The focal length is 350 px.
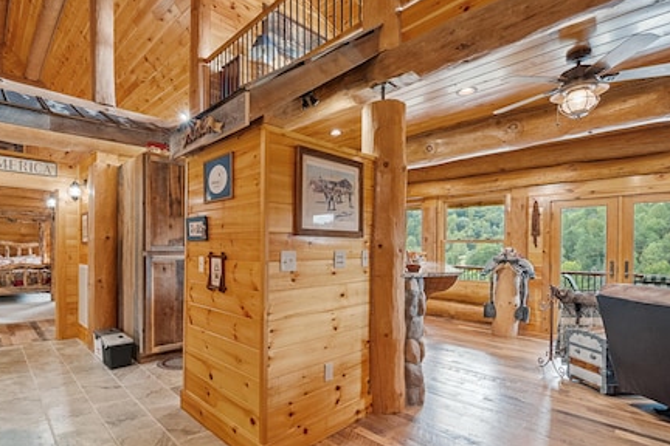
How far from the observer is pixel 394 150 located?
2.93 meters

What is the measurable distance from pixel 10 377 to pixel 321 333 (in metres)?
3.22

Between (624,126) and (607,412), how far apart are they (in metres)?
2.86

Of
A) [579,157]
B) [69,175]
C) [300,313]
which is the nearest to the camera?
[300,313]

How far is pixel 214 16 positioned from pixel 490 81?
3968 mm

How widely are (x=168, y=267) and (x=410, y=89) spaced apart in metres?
3.19

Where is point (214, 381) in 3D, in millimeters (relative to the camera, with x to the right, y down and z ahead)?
(-869, 1133, 2300)

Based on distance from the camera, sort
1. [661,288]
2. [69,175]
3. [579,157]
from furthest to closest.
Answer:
[579,157], [69,175], [661,288]

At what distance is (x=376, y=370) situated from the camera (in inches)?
111

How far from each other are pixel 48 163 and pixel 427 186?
20.4 feet

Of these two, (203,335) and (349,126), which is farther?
(349,126)

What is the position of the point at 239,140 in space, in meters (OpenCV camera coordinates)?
(-0.65, -0.53, 2.25)

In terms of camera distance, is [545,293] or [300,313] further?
[545,293]

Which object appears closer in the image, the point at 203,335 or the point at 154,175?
the point at 203,335

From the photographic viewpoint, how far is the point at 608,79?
10.1 feet

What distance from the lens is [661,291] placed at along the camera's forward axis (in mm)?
3038

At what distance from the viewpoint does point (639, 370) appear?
3.18m

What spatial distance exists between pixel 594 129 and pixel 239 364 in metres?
4.46

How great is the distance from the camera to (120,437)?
2081 millimetres

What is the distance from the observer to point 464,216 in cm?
697

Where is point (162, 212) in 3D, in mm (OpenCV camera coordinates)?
(-2028, -110, 3782)

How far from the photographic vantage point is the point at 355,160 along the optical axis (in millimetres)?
2710

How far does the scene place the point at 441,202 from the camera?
6997 mm
